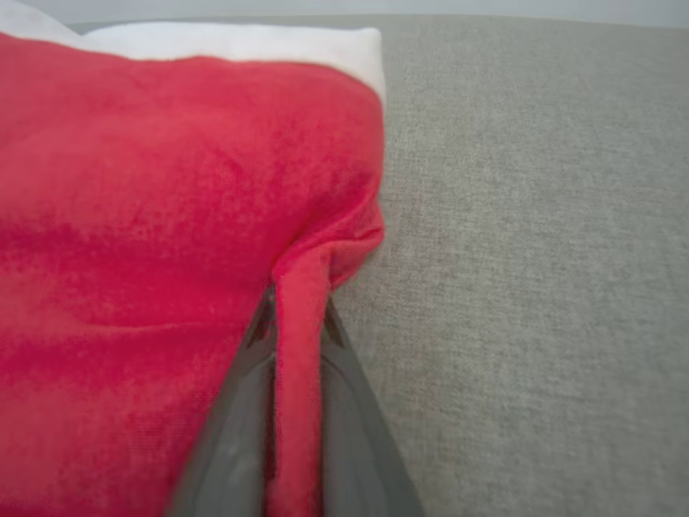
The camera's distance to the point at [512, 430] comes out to 8cm.
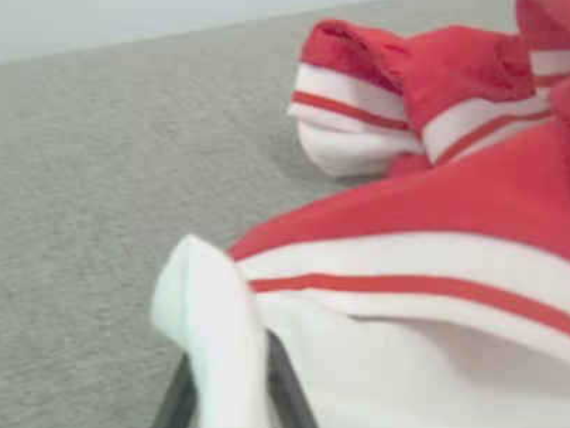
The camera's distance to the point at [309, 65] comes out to 22cm.
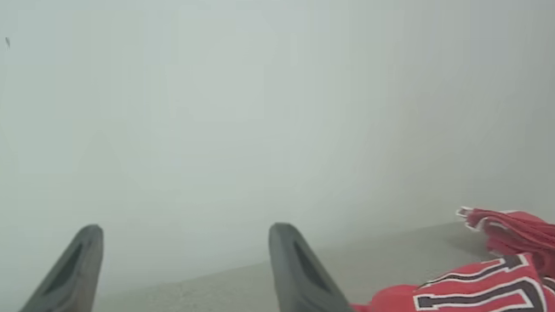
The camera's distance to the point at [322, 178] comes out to 68cm.
